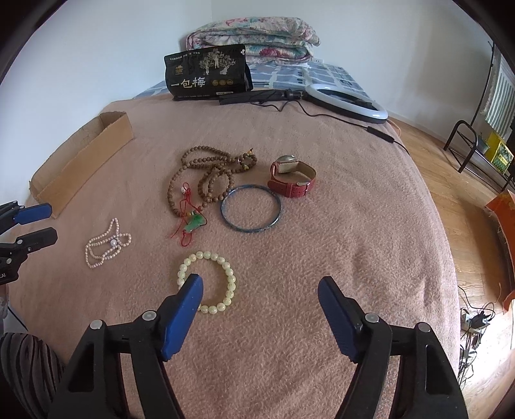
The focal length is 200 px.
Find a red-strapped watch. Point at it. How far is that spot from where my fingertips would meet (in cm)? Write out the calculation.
Where the fingertips would meet: pixel (260, 278), depth ≈ 12.9 cm
Red-strapped watch: pixel (286, 163), depth ≈ 25.4 cm
Forward = object depth − fingertip depth = 25.4 − 12.9 = 12.5 cm
Right of the fingertips ≈ 3.6 cm
Down from the fingertips ≈ -11.7 cm
Distance = √(forward² + right² + down²) = √(12.5² + 3.6² + (-11.7)²) = 17.5 cm
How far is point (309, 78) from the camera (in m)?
0.672
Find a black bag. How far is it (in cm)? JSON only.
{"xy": [204, 73], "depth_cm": 38.9}
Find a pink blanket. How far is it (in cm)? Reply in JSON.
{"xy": [367, 227], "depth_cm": 21.8}
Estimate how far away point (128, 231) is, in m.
0.212
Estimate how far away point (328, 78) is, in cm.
74.2
